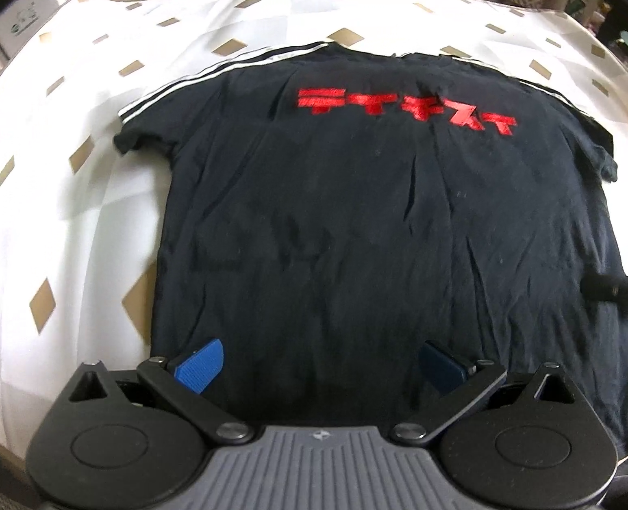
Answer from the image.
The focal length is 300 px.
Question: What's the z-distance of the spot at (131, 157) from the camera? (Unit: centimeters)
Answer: 24.9

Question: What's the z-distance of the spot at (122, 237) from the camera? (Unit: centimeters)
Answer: 21.5

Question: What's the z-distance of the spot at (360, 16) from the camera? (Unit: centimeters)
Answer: 38.2

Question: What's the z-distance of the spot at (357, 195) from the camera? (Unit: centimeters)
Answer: 21.3

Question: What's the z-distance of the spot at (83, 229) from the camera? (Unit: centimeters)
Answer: 23.2

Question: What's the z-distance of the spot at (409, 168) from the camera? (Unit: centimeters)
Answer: 22.0

